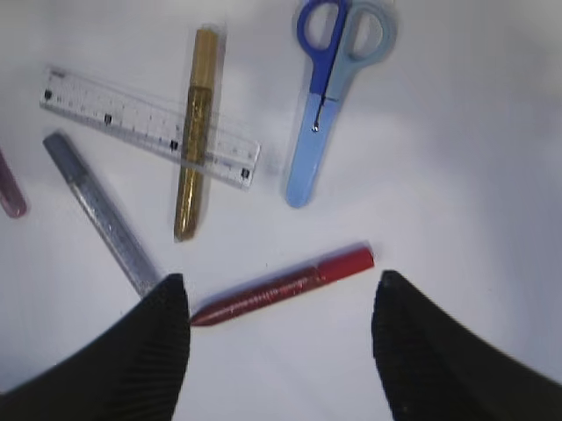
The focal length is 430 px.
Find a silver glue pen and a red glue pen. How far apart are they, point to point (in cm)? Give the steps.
Silver glue pen: pixel (104, 213), depth ~ 28.8 cm
Red glue pen: pixel (283, 284), depth ~ 27.0 cm
Offset in the image plane ~ 12.7 cm
Depth offset = 28.8 - 27.0 = 1.8 cm
Straight-line distance = sqrt(offset in the image plane**2 + depth offset**2) = sqrt(12.7**2 + 1.8**2) = 12.8 cm
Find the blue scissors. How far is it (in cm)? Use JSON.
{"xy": [327, 97], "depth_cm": 24.9}
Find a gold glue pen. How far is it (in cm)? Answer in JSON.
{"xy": [195, 132], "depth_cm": 26.3}
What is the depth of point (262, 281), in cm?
28.3
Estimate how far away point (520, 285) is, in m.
0.25
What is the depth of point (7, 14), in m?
0.29
